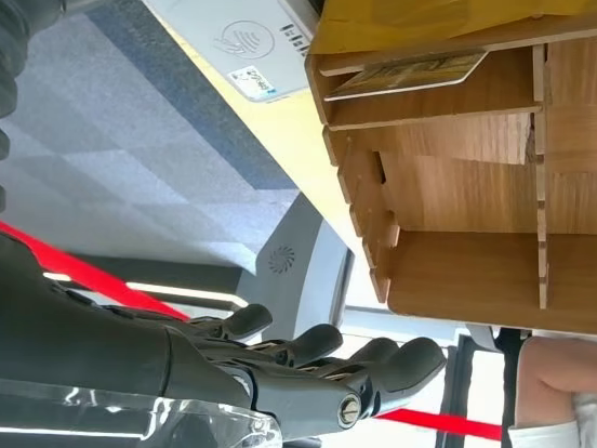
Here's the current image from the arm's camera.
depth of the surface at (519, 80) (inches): 7.8
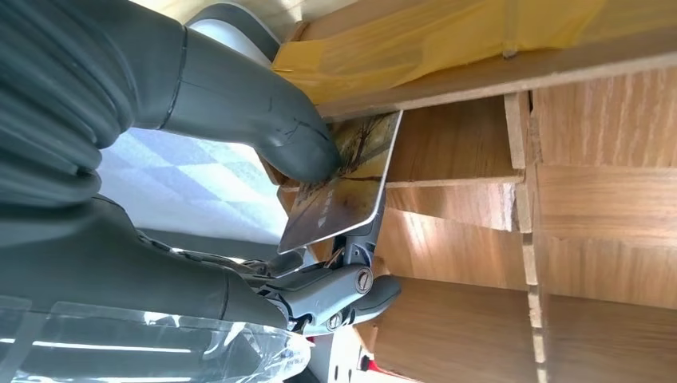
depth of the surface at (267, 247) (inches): 130.8
